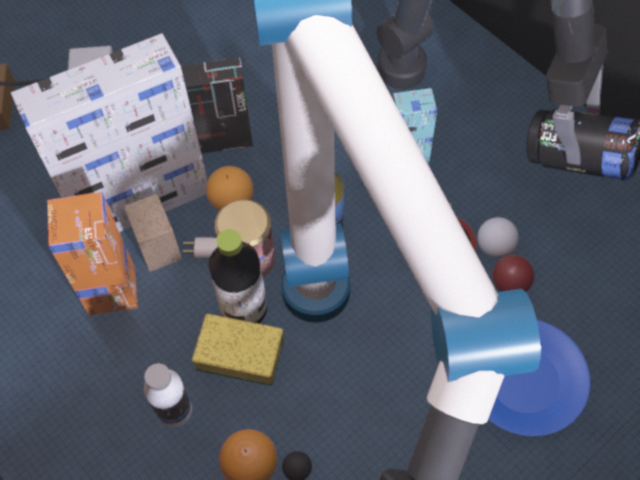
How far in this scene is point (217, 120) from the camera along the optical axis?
4.417ft

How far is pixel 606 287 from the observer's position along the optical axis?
1.29 meters

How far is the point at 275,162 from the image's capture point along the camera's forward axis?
1.40 meters

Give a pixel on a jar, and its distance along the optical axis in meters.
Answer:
(595, 141), 1.183 meters

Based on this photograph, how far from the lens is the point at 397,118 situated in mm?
784

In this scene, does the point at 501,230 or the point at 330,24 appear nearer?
the point at 330,24

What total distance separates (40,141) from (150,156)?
167 millimetres

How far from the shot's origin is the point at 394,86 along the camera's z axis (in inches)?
57.37

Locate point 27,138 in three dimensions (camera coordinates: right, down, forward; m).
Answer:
(-0.452, -0.157, 1.433)

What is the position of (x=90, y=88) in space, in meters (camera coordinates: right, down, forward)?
(-0.274, -0.181, 1.107)

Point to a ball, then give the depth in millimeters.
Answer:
(498, 237), 1274 millimeters

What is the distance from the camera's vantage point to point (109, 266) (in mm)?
1175

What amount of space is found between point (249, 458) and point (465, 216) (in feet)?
1.57

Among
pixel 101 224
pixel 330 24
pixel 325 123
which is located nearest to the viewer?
pixel 330 24

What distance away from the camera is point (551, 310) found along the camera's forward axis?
1.28 metres

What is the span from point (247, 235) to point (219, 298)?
90 millimetres

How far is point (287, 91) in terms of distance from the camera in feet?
2.85

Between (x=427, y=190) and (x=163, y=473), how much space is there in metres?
0.60

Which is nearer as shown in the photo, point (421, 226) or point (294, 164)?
point (421, 226)
